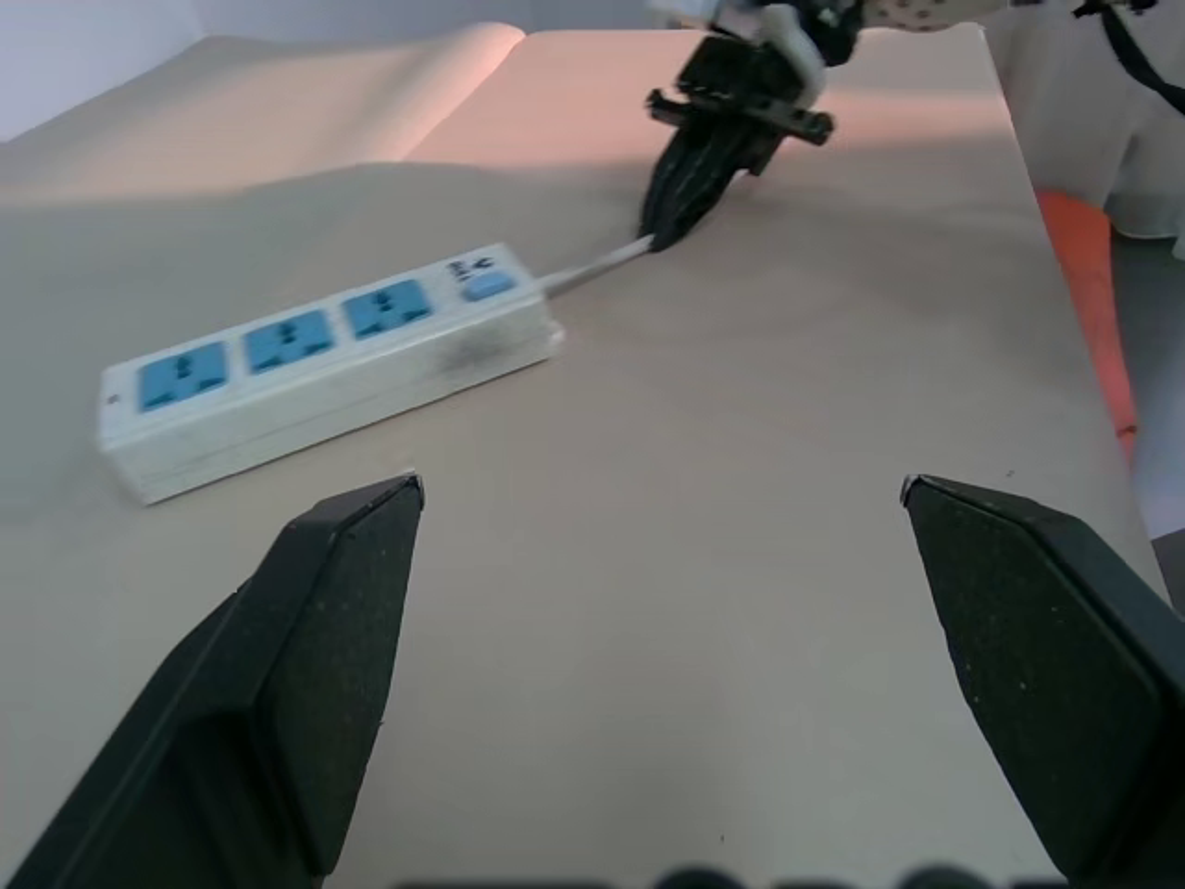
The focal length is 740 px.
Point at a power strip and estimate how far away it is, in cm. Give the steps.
Location: (208, 408)
Edge pixels: (101, 445), (543, 289)
Size in pixels = sqrt((543 - 101)**2 + (445 - 289)**2) = 469 px
Actual size ~ 17.7 cm
Depth = focal length * actual size / size in pixels = 740 * 17.7 / 469 = 27.9 cm
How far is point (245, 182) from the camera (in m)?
0.508
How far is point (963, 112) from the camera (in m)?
0.482
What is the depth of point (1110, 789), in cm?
6.3
